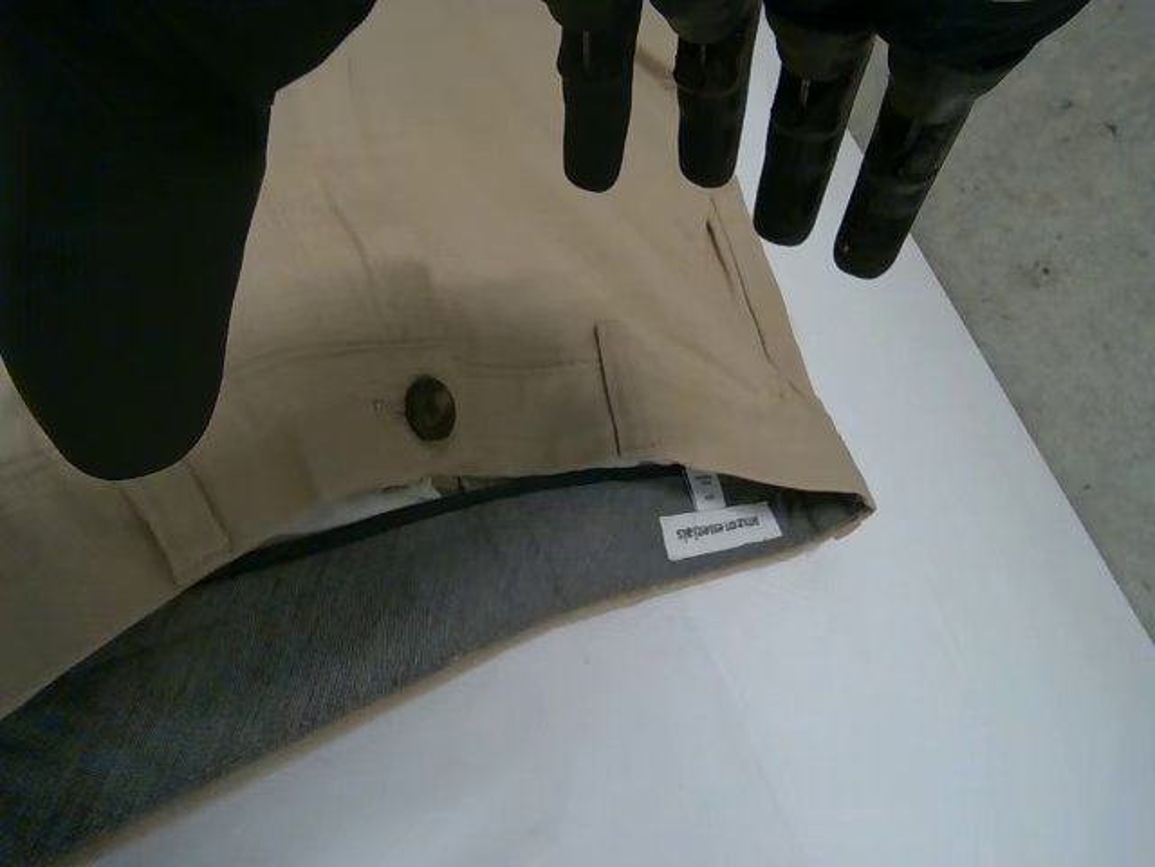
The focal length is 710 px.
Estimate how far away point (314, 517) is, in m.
0.185
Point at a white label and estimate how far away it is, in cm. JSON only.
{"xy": [692, 533], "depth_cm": 27.2}
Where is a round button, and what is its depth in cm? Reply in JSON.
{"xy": [430, 410], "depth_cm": 21.4}
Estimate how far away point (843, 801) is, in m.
0.270
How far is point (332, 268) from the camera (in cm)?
21.3
